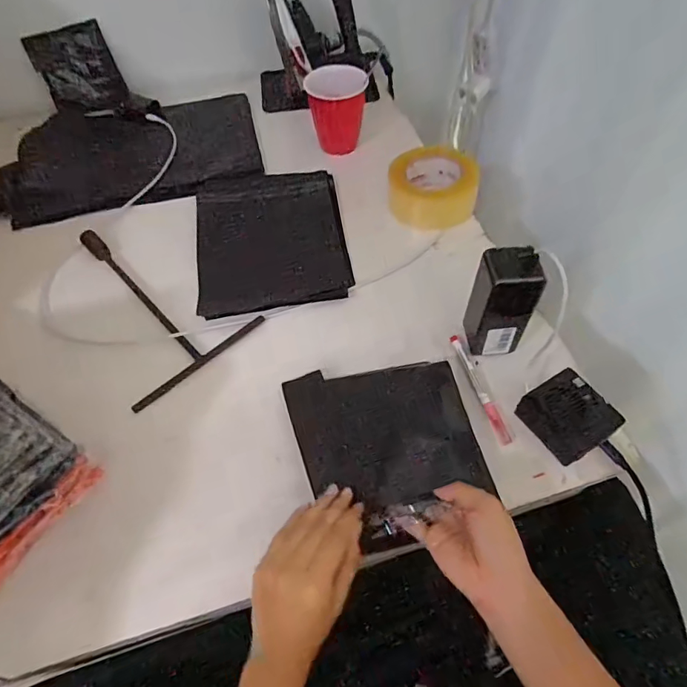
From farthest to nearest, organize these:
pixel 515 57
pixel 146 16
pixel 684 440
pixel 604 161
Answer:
1. pixel 146 16
2. pixel 515 57
3. pixel 604 161
4. pixel 684 440

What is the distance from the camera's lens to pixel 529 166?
79.0cm

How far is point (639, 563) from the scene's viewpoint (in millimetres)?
467

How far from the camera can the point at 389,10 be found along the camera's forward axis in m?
0.982

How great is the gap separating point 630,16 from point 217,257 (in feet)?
1.983

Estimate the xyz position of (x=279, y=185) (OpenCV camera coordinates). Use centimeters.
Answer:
(-9.7, -24.0, 72.3)

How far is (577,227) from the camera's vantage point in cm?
73.3

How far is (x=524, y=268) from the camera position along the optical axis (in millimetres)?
467

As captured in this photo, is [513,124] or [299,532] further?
[513,124]

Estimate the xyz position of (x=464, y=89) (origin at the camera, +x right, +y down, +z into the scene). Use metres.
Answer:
(0.219, -0.458, 0.858)

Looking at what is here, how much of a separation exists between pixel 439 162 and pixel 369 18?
518 mm

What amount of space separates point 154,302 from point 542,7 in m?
0.698

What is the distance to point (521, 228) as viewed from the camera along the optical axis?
2.747 ft

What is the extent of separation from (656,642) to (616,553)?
8.3 centimetres

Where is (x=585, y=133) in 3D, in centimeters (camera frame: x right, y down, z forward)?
(34.9, -30.3, 68.6)

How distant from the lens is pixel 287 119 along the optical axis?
2.752 feet

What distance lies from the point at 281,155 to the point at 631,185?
0.514 m

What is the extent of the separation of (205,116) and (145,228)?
285 millimetres

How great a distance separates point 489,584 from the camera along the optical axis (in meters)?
0.369

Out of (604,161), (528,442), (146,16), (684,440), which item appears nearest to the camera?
(528,442)

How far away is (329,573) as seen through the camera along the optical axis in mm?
367

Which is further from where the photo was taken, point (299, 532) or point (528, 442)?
point (528, 442)

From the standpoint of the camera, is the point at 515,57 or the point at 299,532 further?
the point at 515,57
